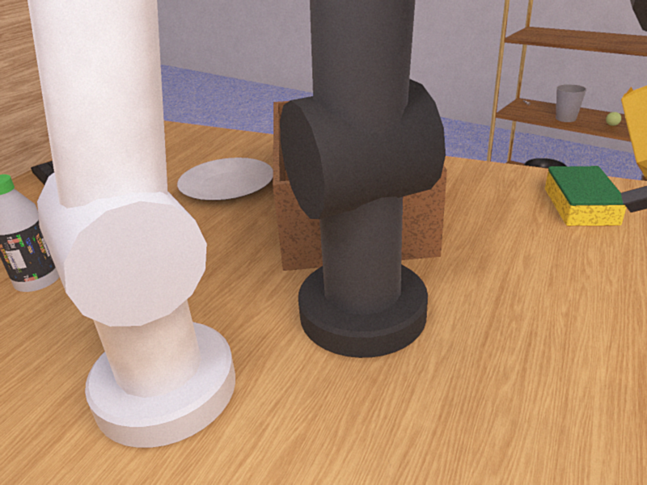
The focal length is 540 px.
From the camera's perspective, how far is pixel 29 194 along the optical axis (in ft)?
2.984

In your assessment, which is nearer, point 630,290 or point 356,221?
point 356,221

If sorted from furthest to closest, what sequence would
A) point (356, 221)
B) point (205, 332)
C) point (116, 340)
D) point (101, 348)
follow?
point (101, 348), point (205, 332), point (356, 221), point (116, 340)

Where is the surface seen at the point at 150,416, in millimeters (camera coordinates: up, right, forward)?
(-145, -145, 453)

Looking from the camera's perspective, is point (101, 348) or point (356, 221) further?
point (101, 348)

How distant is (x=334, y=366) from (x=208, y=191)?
440 mm

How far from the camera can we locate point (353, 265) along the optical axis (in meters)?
0.516

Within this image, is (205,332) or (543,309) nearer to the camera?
(205,332)

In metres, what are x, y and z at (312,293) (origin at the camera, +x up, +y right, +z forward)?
(-0.055, -0.012, 0.580)

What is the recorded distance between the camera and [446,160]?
3.050 feet

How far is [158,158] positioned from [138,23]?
0.091 metres

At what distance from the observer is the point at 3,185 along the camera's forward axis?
617mm

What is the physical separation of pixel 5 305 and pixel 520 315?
0.598 metres

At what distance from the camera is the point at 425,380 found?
0.515 metres

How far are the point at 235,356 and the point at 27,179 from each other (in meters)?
0.636

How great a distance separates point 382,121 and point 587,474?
32.1 centimetres

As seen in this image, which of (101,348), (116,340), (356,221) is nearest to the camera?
(116,340)

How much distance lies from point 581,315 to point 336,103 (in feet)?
1.172

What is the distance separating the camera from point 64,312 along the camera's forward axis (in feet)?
2.081

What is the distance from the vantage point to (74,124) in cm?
34.8

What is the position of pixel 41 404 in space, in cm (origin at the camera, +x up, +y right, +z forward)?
(-15.4, -26.8, 51.7)

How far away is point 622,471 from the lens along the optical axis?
0.424m

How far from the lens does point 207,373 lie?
1.611ft
